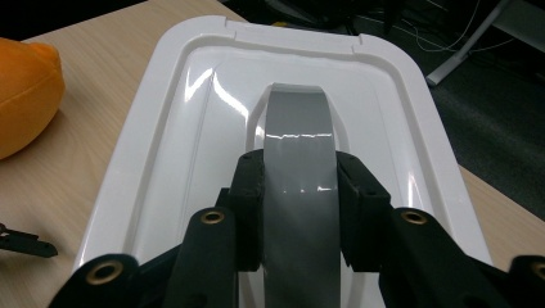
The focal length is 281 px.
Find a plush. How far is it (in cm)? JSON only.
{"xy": [22, 96], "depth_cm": 26.0}
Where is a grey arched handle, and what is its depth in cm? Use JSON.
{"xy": [298, 140], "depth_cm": 10.0}
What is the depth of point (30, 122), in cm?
27.5
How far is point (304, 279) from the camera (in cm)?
8.7
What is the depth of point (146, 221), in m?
0.158
